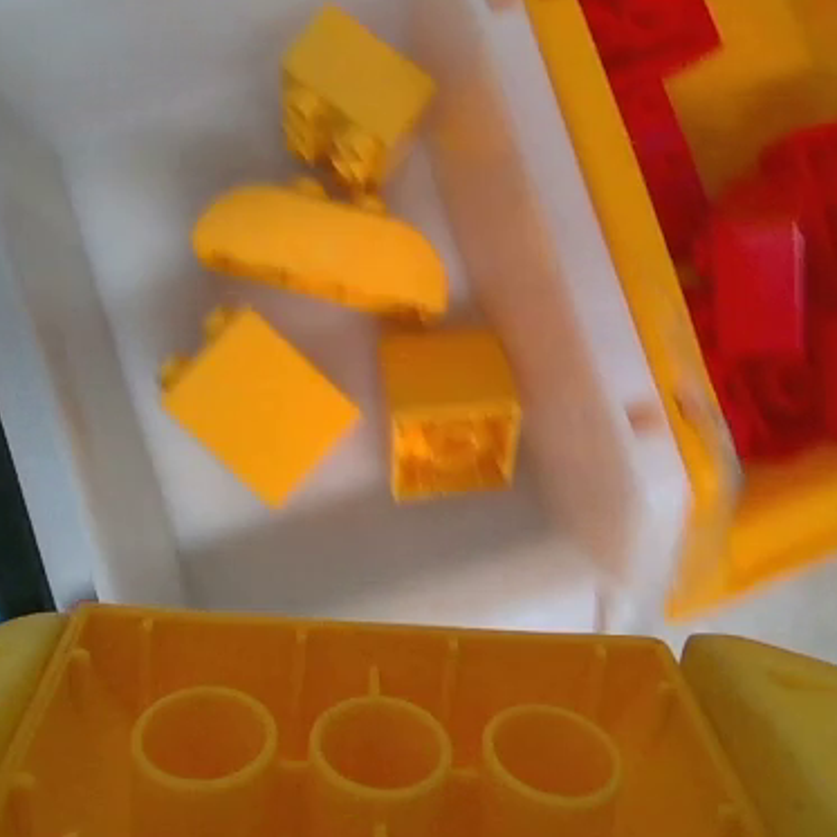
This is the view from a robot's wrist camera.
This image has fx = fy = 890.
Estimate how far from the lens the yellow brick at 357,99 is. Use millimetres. 203 mm
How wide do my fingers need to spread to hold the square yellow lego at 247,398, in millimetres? 38 mm
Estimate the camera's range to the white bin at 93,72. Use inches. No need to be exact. 8 in
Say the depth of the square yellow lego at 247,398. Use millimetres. 209 mm
